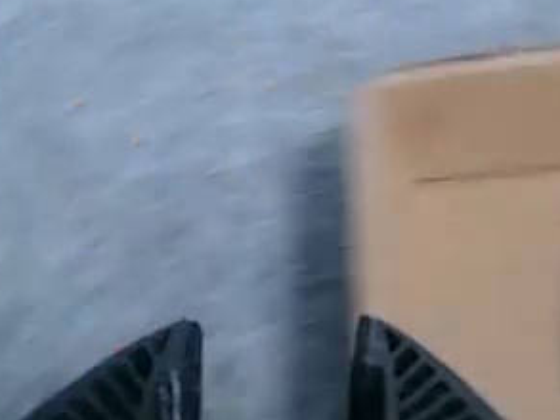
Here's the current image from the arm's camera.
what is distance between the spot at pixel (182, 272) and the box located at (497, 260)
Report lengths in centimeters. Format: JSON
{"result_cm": 8.6}
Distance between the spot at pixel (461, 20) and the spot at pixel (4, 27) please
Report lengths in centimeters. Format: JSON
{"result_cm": 17.8}
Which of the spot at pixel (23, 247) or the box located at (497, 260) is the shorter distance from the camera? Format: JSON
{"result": "box located at (497, 260)"}
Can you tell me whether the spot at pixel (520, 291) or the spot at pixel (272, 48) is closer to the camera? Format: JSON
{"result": "spot at pixel (520, 291)"}
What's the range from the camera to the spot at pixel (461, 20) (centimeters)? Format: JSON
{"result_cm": 28.8}
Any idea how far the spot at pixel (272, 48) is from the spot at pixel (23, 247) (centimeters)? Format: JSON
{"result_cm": 10.8}
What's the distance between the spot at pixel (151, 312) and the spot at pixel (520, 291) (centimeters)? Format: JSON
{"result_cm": 9.8}
